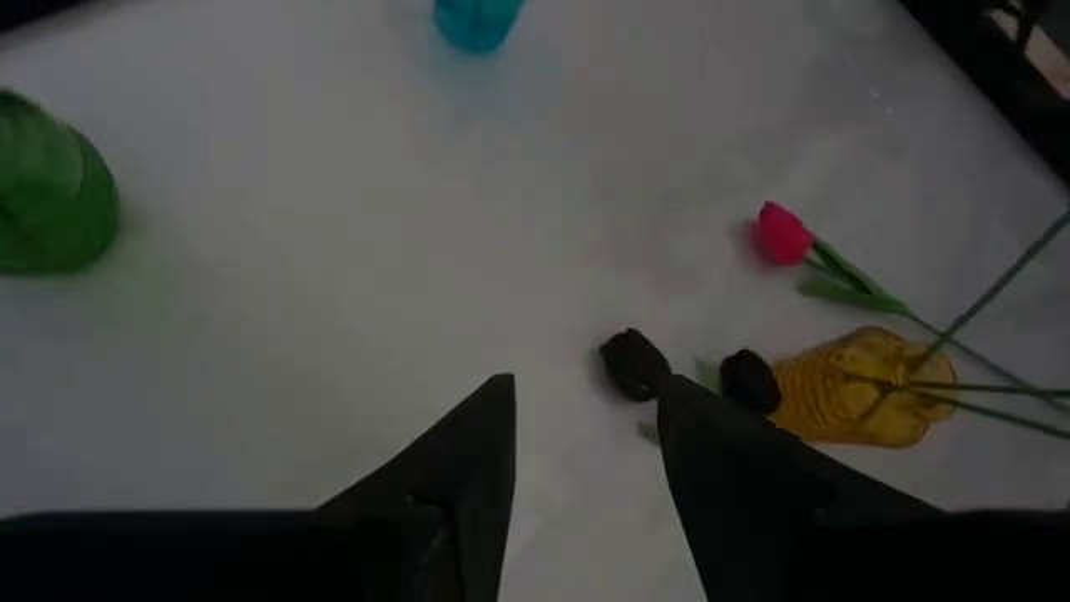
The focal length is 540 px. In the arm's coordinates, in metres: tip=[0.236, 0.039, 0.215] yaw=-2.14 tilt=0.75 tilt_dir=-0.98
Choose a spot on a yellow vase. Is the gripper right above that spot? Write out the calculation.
Yellow vase: pixel (841, 408)
Going straight down, the gripper lands at: (422, 457)
Gap right in the picture ~ 0.230 m
Gap up in the picture ~ 0.028 m
Picture right, in the arm's axes = (cos(yaw), sin(yaw)) = (cos(-2.14), sin(-2.14)) = (-0.539, -0.842)
Picture up, in the arm's axes = (-sin(yaw), cos(yaw)) = (0.842, -0.539)
Move = gap right * picture right + gap up * picture up = 0.230 * (-0.539, -0.842) + 0.028 * (0.842, -0.539) = (-0.100, -0.209) m
Goal = tip + move = (0.236, 0.039) + (-0.100, -0.209) = (0.136, -0.170) m
Distance to move = sqrt((-0.100)**2 + (-0.209)**2) = 0.232 m
Lined up (within 0.02 m)? 0.232 >= 0.02, so no
